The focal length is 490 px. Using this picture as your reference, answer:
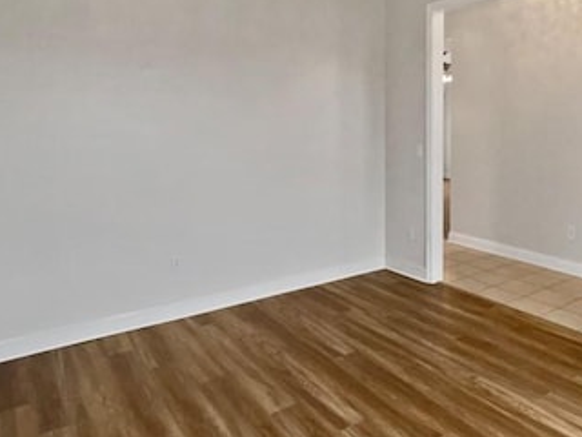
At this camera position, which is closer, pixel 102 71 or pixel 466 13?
pixel 102 71

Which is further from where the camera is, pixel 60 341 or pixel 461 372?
pixel 60 341

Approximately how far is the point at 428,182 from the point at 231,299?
175cm

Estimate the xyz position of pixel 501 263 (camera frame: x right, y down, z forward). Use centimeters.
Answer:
(202, 43, 447)

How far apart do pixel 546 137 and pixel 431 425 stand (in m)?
2.97

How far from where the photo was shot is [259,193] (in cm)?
389

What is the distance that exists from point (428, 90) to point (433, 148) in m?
0.49

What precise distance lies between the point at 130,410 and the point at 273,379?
25.9 inches

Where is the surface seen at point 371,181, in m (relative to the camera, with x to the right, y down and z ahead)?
(0.75, -0.35, 4.37)

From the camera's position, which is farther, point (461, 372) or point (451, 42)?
point (451, 42)

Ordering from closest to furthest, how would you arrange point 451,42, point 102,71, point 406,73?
point 102,71 → point 406,73 → point 451,42

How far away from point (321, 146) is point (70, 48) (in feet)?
6.05

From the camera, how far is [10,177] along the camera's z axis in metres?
3.17

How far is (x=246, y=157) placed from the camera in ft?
12.4

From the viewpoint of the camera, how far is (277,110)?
3826 millimetres

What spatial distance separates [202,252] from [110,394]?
1137 millimetres

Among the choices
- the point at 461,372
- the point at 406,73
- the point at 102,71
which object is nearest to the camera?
the point at 461,372

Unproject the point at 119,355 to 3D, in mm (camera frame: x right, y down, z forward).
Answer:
(-917, 739, 3276)

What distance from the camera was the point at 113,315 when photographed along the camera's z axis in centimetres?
358

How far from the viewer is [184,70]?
3.46 m

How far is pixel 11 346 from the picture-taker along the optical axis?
132 inches

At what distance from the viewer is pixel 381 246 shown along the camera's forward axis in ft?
14.9

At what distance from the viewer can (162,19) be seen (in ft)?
10.9
